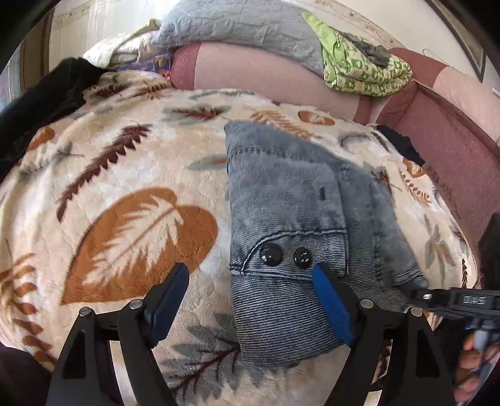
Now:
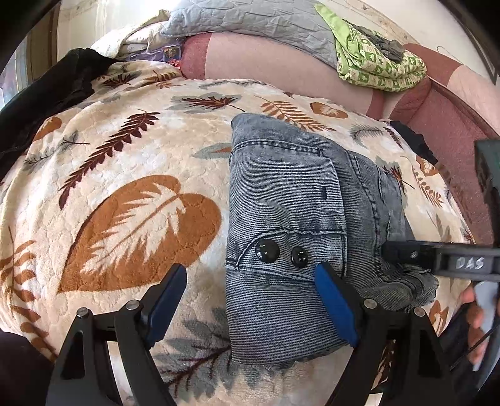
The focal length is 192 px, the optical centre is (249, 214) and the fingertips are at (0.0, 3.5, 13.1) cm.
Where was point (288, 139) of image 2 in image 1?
[282, 145]
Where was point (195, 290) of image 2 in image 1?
[197, 297]
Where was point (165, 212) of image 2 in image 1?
[164, 223]
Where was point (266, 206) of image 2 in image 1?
[267, 210]
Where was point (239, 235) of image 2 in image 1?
[243, 240]
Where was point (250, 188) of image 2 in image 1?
[251, 193]
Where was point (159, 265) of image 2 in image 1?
[161, 275]
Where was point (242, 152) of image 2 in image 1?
[239, 158]
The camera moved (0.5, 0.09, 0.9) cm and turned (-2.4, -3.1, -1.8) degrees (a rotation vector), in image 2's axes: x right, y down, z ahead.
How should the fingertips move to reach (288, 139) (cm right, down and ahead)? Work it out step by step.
Same point in image 1: (282, 145)
Lens distortion: small
Corrected for the turn = (282, 145) rotated by (2.4, 3.1, 1.8) degrees = (296, 136)
Disparity in x = 296 - 288 = 8 px, too small to triangulate
Depth ~ 16.6 cm
Right of the camera ~ 3.6 cm
Down from the camera ~ -7.0 cm
From the fingertips = (right, down, depth) - fingertips = (3.6, -7.0, 16.6) - (0.0, 3.5, 13.1) = (3.6, -10.5, 3.5) cm
Is that point where the fingertips would close? no
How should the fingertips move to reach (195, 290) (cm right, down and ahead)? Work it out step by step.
Same point in image 1: (197, 297)
Lens distortion: small
Corrected for the turn = (197, 297) rotated by (2.4, 3.1, 1.8) degrees = (206, 285)
Disparity in x = 206 - 195 = 11 px
Pixels from centre = 206 - 249 = -43 px
Depth = (focal length * move right - pixels from centre * move ahead) / disparity = (192 * 0.5 - (-43) * 0.9) / 11 = (96 - (-38.7)) / 11 = 134.7 / 11 = 12.2 cm
Right of the camera ~ -3.8 cm
Down from the camera ~ 5.3 cm
From the fingertips = (right, down, depth) - fingertips = (-3.8, 5.3, 12.2) - (0.0, 3.5, 13.1) = (-3.8, 1.8, -0.9) cm
Is that point where the fingertips would close? maybe
